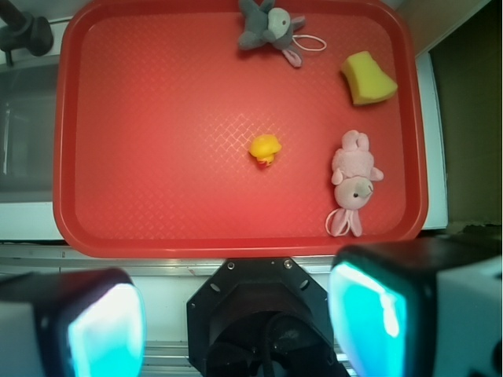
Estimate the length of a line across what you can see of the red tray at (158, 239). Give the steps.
Actual size ≈ 40.9 cm
Edge pixels: (56, 129), (421, 129)
Size in pixels = 421 - 56 = 365 px
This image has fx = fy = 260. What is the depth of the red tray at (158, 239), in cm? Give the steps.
Distance = focal length * actual size / size in pixels = 260 * 40.9 / 365 = 29.1 cm
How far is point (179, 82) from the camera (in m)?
0.293
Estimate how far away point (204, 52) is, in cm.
29.5
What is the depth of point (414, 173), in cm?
28.4
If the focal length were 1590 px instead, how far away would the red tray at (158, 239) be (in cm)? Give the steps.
Distance = focal length * actual size / size in pixels = 1590 * 40.9 / 365 = 178.2 cm
